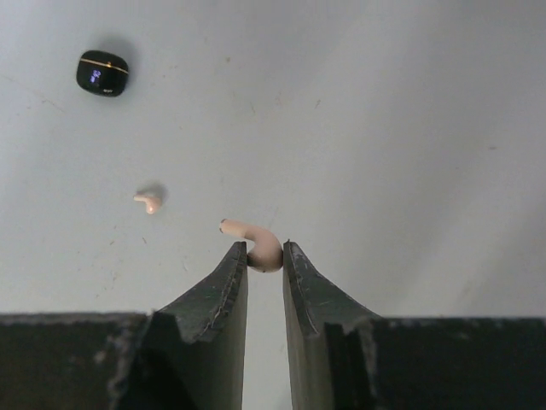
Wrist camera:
> Teleop here, how wide is the small black case so I can set the jaws, in millimetres? Just the number.
52
> Give the depth of the beige earbud at (265, 254) relative to the camera. [millimetres] Just the number.
143
> Please report the distance between the lens and the small black case. [millimetres] Just the number.
378
